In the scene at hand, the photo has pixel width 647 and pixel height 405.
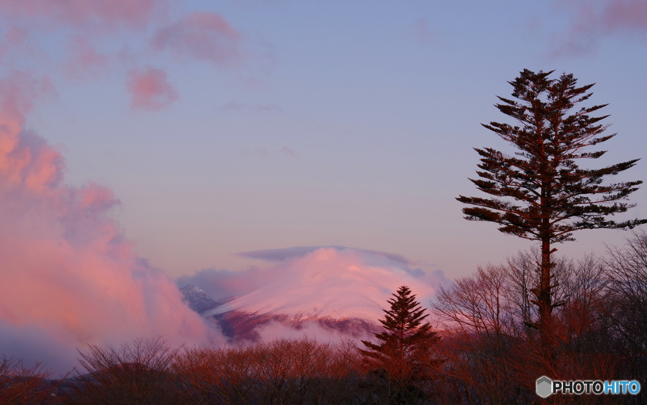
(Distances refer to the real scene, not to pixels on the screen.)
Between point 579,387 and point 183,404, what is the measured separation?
27.9 metres

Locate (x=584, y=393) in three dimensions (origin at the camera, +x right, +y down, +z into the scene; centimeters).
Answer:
(1197, 873, 2861)

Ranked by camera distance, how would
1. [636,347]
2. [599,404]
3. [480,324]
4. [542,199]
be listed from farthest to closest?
[480,324]
[542,199]
[636,347]
[599,404]

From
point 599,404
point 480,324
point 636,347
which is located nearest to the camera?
point 599,404

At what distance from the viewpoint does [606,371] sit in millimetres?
31828

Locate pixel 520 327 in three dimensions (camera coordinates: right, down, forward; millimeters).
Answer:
(17490, 11089, 55500)

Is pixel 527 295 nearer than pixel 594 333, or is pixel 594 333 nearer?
pixel 594 333

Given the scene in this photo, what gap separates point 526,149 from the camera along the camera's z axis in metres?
44.1

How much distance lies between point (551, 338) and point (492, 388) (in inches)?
225

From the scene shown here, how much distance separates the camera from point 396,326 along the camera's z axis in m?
63.5

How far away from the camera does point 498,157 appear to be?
1762 inches

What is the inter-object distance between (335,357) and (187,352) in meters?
13.3

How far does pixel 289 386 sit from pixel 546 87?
1144 inches

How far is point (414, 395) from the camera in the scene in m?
53.7

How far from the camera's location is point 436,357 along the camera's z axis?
182 feet

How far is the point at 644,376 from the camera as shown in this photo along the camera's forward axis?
36.7 m

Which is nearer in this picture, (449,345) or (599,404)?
(599,404)

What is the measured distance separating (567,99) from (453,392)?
70.9ft

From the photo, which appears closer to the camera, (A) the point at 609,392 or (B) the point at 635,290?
(A) the point at 609,392

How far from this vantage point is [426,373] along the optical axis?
2019 inches

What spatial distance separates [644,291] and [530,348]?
8246 millimetres

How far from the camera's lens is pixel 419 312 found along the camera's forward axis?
64250mm

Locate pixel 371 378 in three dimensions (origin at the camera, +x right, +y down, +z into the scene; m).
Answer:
(4.22, 15.35, 54.47)
